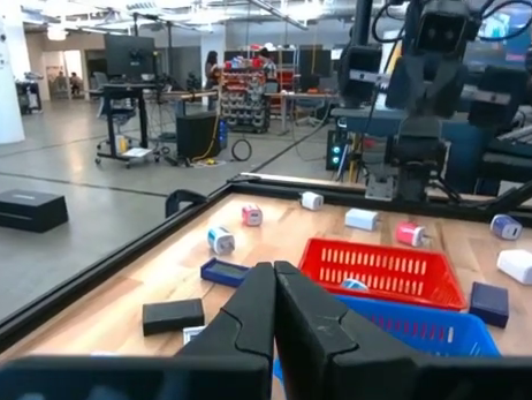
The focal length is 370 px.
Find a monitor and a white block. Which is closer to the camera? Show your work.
Monitor: at (129, 50), depth: about 360.3 cm
White block: at (526, 266), depth: about 45.9 cm
Compare the depths: 45.9 < 360.3
Answer: white block
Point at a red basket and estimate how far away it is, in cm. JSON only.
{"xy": [409, 277], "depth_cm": 43.3}
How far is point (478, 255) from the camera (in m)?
0.54
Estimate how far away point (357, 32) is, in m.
1.13
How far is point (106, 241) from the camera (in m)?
2.50
